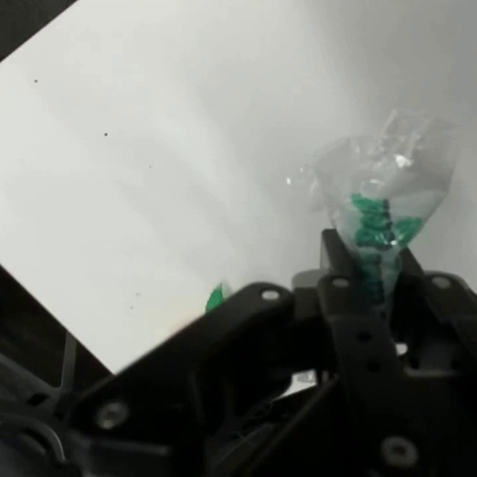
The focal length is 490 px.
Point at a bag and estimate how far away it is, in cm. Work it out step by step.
Location: (386, 176)
Edges: (339, 236), (451, 149)
Span in pixels = sqrt((451 - 339)^2 + (236 - 149)^2) = 142 px
True span ≈ 4.3 cm
Distance = focal length * true span / span in pixels = 490 * 4.3 / 142 = 14.8 cm
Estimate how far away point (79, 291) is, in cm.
34.1
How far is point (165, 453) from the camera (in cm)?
8.5
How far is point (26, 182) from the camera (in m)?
0.298
